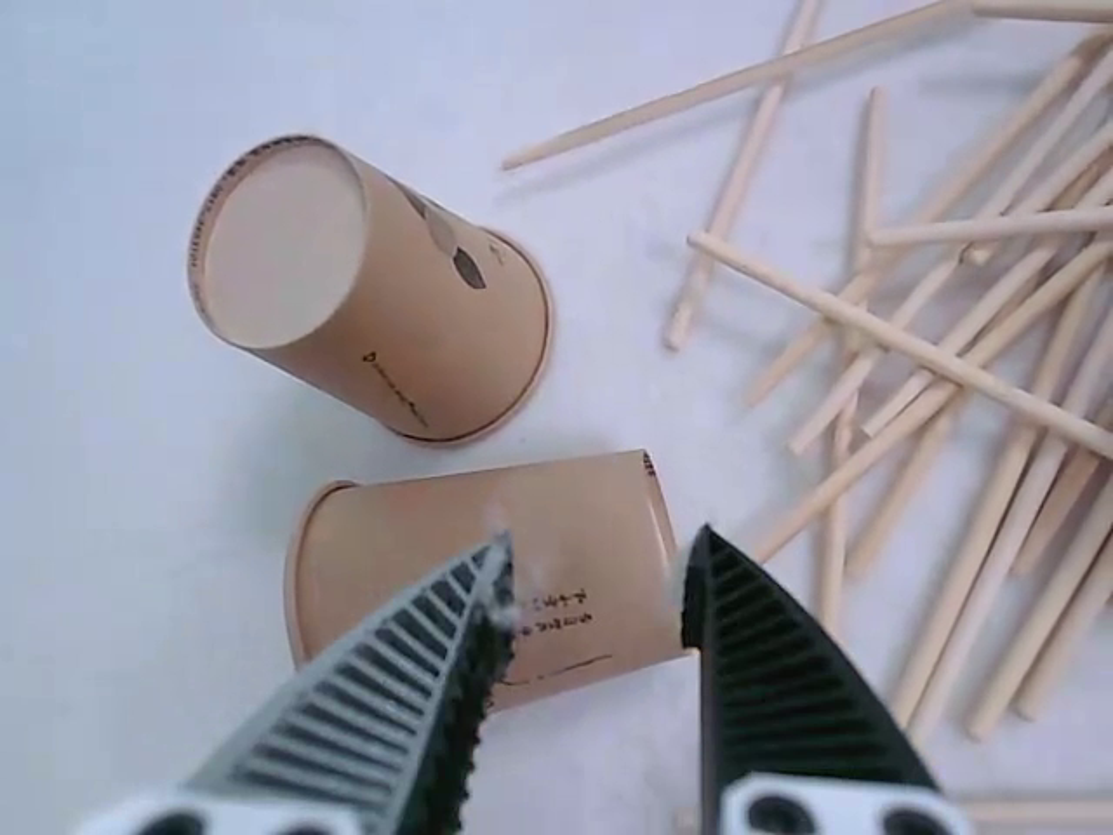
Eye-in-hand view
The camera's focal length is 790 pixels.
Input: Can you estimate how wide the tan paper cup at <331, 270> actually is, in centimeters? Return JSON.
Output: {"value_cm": 5.1}
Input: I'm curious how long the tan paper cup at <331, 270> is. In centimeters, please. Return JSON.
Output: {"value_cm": 9.8}
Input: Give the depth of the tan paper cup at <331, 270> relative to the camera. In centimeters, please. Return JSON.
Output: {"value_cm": 16.1}
